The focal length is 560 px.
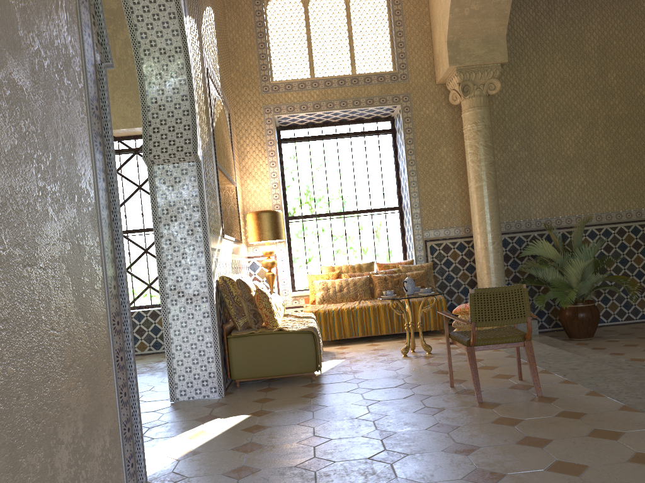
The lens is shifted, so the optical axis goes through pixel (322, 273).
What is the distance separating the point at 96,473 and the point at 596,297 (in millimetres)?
11958

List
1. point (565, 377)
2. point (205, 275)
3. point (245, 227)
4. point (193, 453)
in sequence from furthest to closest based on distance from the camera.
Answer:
point (245, 227) → point (205, 275) → point (565, 377) → point (193, 453)

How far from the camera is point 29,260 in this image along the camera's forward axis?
8.52 ft

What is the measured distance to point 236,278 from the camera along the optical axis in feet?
26.9

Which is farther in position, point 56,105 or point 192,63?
point 192,63

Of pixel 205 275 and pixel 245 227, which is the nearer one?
pixel 205 275

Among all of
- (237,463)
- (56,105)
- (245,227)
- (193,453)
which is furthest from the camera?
(245,227)

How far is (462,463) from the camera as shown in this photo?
4242 mm

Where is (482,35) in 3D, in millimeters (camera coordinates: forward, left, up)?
(11195, -3218, 4766)

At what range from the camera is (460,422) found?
5.27 metres

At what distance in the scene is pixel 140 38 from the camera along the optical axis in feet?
23.1

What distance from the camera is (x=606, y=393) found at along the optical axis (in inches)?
228

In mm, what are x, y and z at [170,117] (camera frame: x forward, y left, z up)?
(7201, 1964, 2000)

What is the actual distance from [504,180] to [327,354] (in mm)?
5827

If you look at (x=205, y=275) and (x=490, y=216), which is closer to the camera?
(x=205, y=275)

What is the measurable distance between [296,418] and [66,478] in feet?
11.1

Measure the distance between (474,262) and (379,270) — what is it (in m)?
2.15

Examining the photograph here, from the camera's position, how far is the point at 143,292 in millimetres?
12578

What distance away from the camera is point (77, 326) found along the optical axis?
3.05 meters

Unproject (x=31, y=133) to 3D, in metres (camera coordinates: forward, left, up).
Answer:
(2.73, 1.42, 0.68)

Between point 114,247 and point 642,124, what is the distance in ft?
41.4

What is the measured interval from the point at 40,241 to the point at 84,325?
62 centimetres

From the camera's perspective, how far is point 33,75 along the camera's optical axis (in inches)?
110
